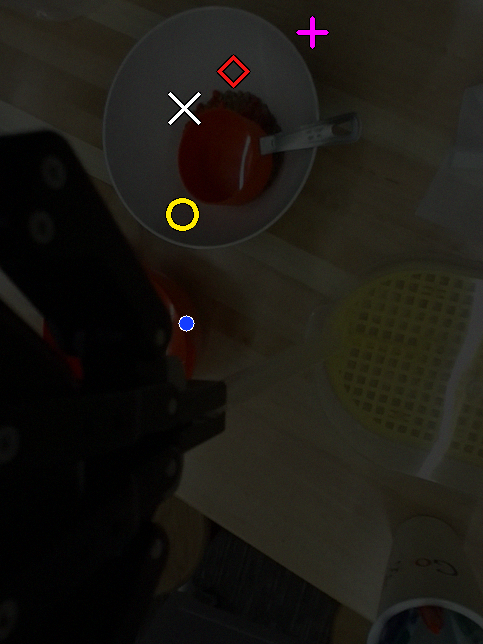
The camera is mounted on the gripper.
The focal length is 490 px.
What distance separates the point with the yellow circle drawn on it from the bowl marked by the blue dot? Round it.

9cm

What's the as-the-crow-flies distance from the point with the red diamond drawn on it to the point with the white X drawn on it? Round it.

5cm

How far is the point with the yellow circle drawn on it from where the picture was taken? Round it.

42cm

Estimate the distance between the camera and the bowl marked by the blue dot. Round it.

43cm

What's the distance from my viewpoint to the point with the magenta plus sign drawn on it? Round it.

41cm

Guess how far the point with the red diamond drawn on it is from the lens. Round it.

41cm

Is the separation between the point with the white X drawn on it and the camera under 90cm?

Yes

